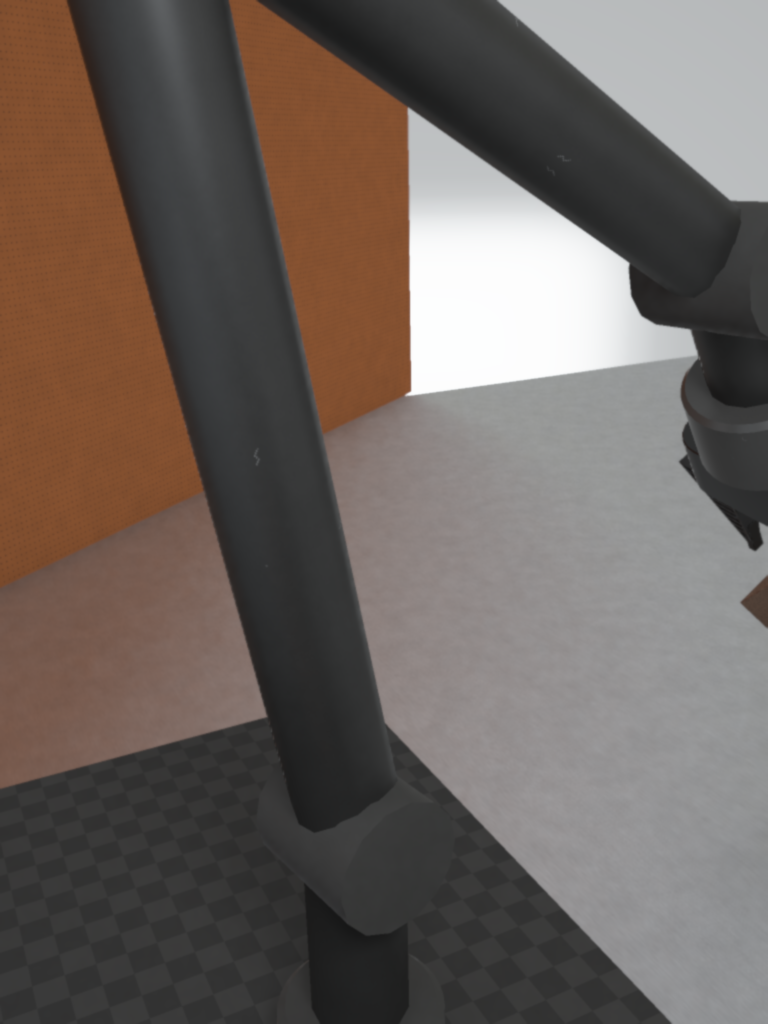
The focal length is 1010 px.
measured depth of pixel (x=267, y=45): 372cm.
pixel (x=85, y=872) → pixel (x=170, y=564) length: 252cm.
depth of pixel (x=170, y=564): 308cm.
